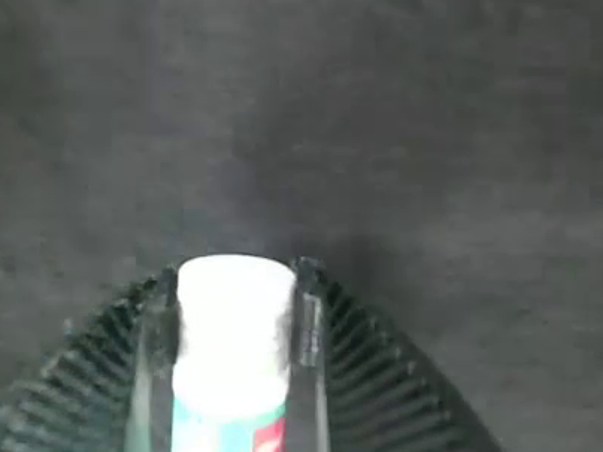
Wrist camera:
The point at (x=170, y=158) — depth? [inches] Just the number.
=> 5.3
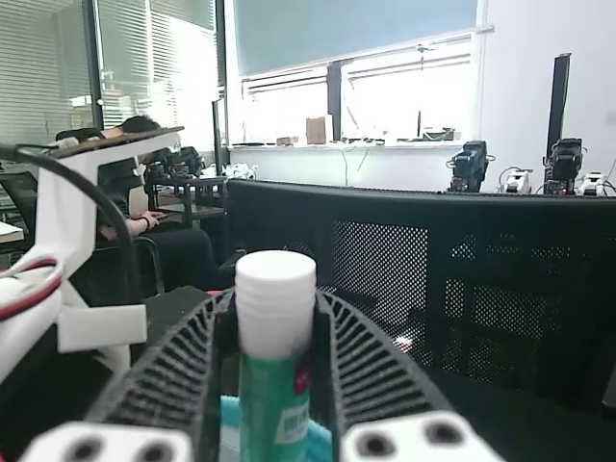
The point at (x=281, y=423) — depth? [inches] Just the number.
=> 4.7
